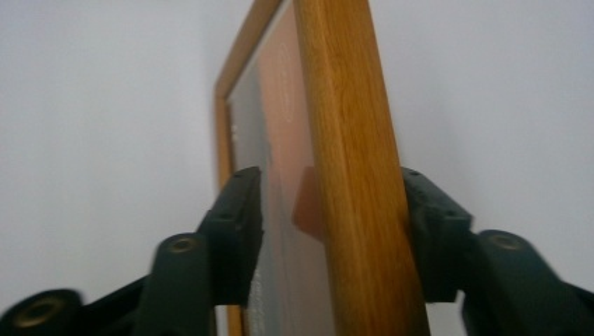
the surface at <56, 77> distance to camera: 21.0 cm.
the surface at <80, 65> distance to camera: 21.2 cm.
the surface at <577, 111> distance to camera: 21.5 cm.
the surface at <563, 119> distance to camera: 21.4 cm.
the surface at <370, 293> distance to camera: 6.7 cm.
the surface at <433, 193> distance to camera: 8.0 cm.
